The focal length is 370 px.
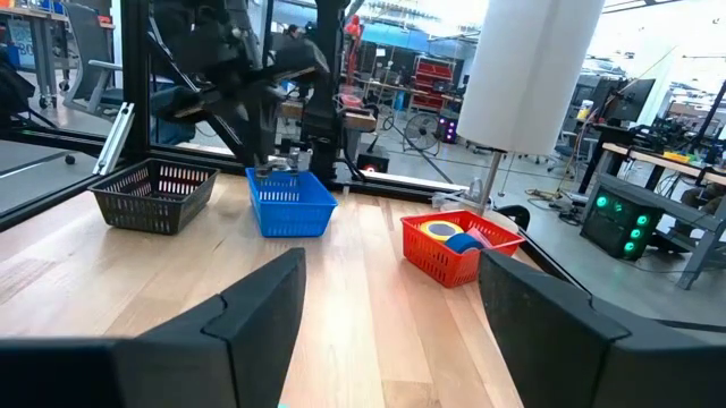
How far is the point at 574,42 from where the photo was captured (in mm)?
483

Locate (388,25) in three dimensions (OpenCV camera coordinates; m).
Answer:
(0.299, -1.969, 4.056)

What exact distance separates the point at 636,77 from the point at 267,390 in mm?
4521

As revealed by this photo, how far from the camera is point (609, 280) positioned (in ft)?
8.563

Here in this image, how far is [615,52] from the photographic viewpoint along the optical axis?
11.817 feet

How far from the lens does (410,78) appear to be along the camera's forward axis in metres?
4.264

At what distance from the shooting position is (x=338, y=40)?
60.8 cm

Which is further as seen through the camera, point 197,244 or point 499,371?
point 197,244

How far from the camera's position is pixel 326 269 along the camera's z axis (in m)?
0.458

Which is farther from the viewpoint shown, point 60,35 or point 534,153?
point 60,35

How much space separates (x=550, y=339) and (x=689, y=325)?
9.887 feet

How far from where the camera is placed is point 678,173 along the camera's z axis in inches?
113.39

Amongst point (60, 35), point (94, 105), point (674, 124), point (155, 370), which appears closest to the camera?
point (155, 370)

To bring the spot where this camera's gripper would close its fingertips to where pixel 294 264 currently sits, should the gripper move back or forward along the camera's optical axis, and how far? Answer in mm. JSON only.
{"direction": "back", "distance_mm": 18}

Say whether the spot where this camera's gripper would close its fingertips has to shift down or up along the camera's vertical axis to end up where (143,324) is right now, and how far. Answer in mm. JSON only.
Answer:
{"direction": "down", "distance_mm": 86}

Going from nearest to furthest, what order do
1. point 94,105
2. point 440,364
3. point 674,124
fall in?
point 440,364
point 94,105
point 674,124

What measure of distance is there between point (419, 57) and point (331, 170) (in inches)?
152.83

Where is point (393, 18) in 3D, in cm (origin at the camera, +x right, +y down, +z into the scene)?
(34.8, -203.9, 404.2)

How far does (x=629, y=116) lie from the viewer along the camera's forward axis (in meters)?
3.451

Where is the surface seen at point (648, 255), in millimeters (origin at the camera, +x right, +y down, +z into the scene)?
(2539, 458, 3233)

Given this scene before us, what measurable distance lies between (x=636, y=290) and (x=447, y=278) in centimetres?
280.5

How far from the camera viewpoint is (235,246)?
1.537 ft

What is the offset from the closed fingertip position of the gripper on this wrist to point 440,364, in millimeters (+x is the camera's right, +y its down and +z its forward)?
(62, 129, 228)

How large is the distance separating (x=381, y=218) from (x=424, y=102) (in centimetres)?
402.8

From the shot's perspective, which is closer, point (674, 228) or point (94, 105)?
point (94, 105)

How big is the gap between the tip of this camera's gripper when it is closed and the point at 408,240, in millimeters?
402

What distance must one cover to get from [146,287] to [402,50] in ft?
13.954
